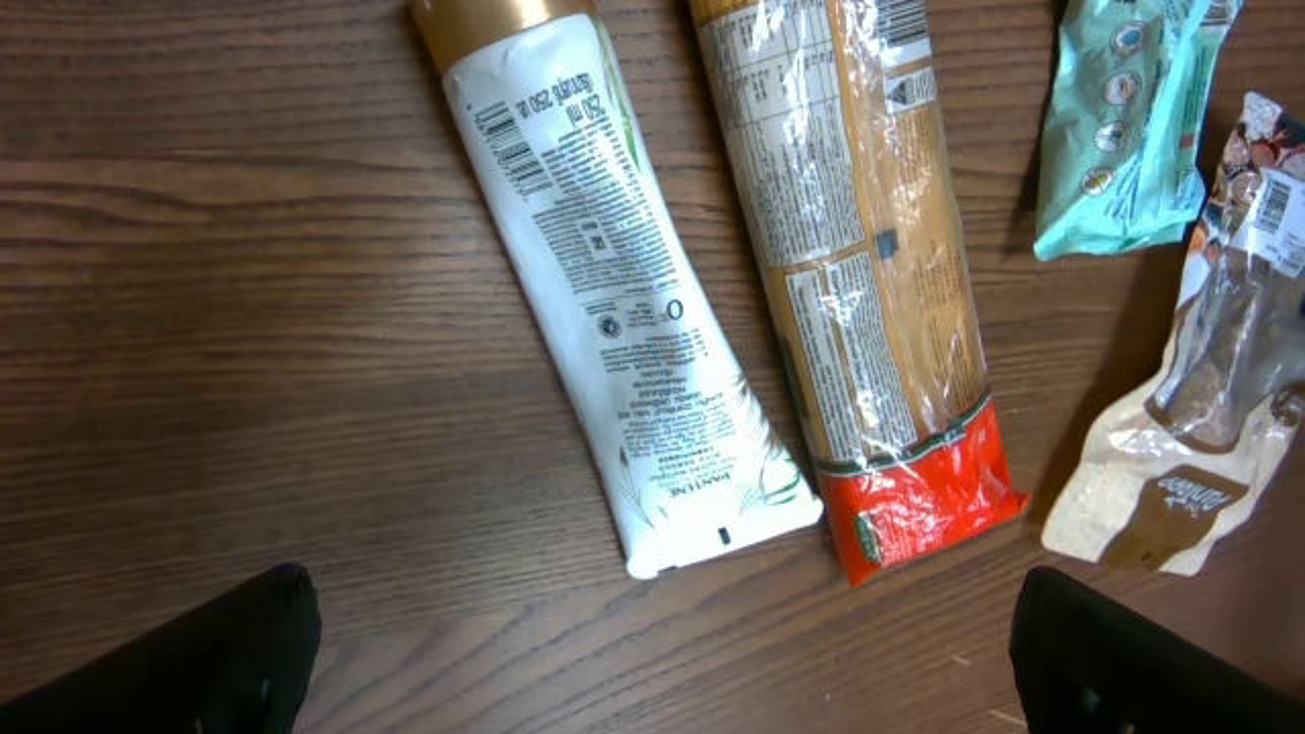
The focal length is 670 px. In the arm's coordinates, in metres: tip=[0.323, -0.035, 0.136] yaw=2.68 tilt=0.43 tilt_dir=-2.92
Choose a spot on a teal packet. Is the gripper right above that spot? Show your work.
Teal packet: at (1122, 186)
Spot straight below the gripper: (511, 388)
Error right in the image: about 0.241 m
Error up in the image: about 0.076 m
Image right, in the arm's axes = (cos(yaw), sin(yaw)) = (cos(2.68), sin(2.68)) = (-0.895, 0.445)
Image up, in the arm's axes = (-sin(yaw), cos(yaw)) = (-0.445, -0.895)
Move = error right * image right + error up * image up = 0.241 * (-0.895, 0.445) + 0.076 * (-0.445, -0.895) = (-0.250, 0.039) m
Target = tip + move = (0.323, -0.035) + (-0.250, 0.039) = (0.073, 0.004) m
Length of the move = sqrt((-0.250)^2 + 0.039^2) = 0.253 m
Lined up (within 0.02 m)? 0.253 >= 0.02, so no
